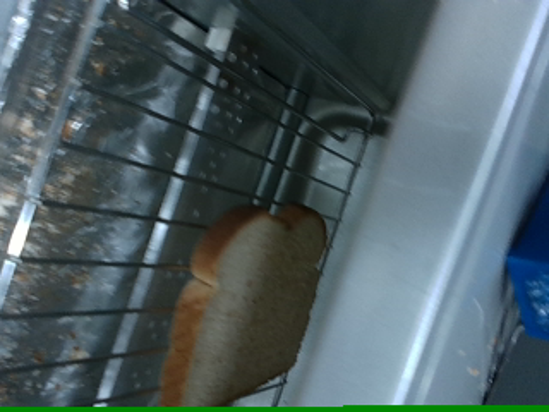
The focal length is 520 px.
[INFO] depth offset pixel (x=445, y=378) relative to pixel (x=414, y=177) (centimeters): 2
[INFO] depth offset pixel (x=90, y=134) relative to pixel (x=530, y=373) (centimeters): -17
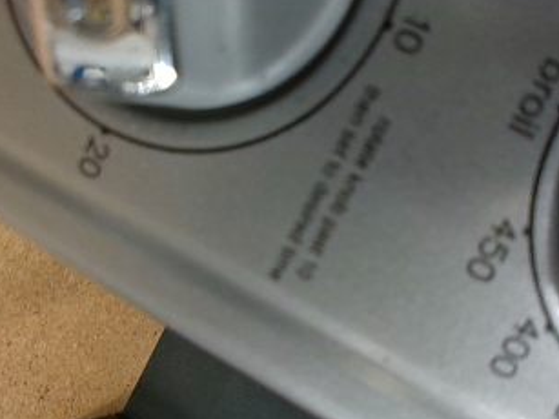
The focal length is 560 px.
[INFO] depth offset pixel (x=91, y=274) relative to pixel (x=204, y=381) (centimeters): -39
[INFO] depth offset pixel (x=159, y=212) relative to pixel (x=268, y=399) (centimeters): -38
